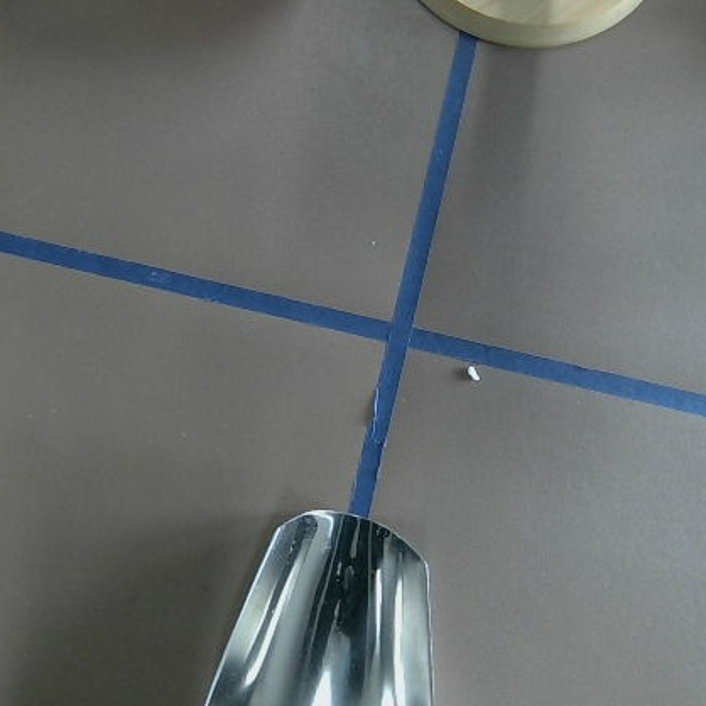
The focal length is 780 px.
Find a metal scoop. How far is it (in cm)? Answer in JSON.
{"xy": [323, 678], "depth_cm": 33.2}
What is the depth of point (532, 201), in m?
0.385
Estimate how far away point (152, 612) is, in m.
0.361
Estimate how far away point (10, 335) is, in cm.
37.6
